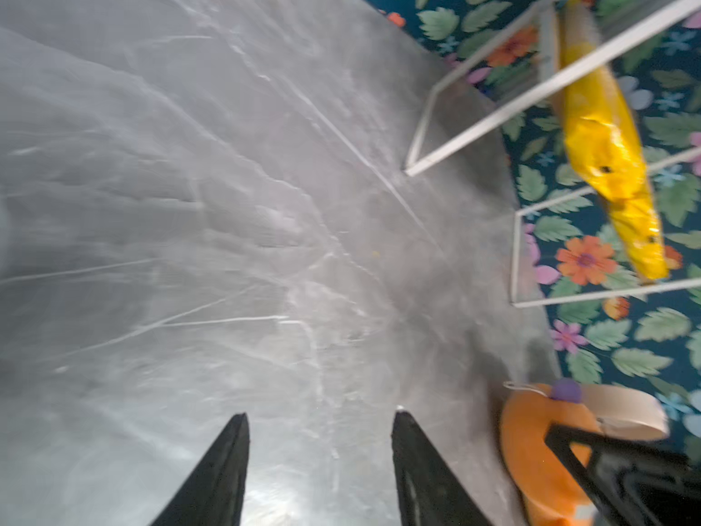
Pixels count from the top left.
Distance between end-effector fingertips and the yellow wrap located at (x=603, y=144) (cm)?
=> 28.6 centimetres
